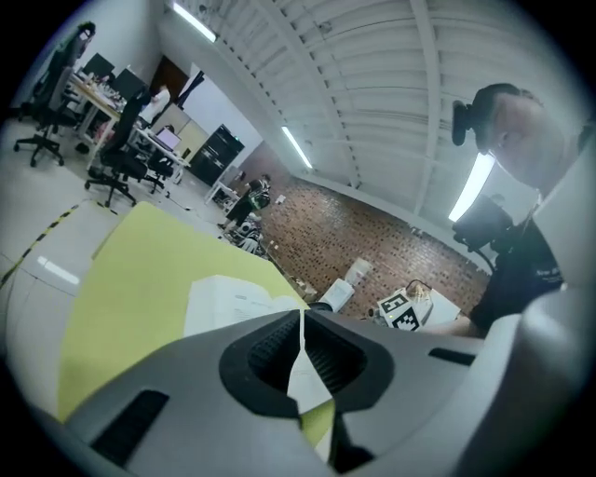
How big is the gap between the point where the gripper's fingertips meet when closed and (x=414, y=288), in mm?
2256

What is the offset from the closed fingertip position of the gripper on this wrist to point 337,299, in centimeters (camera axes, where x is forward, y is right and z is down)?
(212.0, 57.2, 90.7)

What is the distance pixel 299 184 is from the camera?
431.0cm

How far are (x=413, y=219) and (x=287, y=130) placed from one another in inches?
122.58

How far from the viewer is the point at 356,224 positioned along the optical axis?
9.595ft

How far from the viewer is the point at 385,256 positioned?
2.399 meters

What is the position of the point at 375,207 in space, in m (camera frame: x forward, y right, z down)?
(2.835, 1.583, -0.753)

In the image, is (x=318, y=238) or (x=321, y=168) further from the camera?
(x=321, y=168)

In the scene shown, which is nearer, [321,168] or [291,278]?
[291,278]

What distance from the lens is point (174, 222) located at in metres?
0.371

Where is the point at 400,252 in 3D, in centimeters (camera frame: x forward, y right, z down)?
(228.5, 178.8, 18.4)

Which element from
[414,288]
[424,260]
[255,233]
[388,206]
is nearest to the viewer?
[414,288]

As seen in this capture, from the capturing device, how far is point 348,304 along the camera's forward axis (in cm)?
239.4

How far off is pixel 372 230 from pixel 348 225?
511 millimetres

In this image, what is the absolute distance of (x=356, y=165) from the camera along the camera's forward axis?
9.099ft

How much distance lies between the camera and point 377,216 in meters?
2.749

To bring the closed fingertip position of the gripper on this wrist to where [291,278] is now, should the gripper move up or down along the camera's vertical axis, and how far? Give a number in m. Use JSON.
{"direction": "down", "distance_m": 0.632}

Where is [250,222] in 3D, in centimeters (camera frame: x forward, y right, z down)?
(422.0, -160.2, -61.2)

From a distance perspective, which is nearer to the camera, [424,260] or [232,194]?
[424,260]

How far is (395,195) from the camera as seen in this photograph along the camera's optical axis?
8.664 ft

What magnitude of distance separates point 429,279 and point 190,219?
167.95 inches

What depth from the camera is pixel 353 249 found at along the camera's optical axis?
275.6 centimetres

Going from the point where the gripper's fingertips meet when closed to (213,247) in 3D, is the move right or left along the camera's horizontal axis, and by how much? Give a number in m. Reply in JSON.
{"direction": "left", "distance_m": 0.319}

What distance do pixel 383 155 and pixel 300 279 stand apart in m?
2.924

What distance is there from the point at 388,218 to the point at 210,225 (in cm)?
366.2

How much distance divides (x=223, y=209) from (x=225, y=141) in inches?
179.42

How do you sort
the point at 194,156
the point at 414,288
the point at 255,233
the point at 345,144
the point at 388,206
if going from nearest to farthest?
the point at 414,288
the point at 345,144
the point at 388,206
the point at 255,233
the point at 194,156
